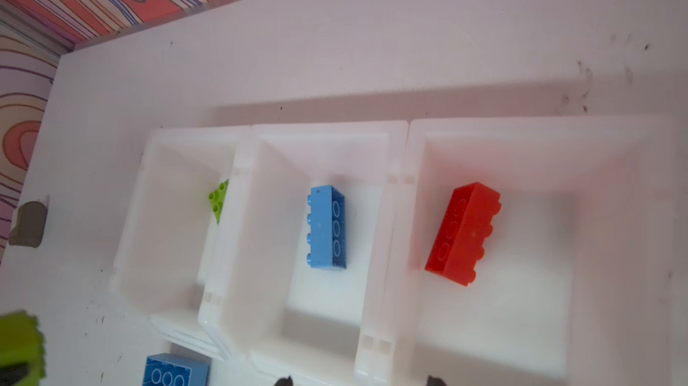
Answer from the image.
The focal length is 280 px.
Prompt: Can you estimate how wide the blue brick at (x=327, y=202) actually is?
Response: 31 mm

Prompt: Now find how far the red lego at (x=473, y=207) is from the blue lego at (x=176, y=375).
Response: 302 mm

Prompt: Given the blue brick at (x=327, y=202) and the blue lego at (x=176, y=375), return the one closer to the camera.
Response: the blue brick

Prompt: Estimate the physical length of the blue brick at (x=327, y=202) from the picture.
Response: 64 mm

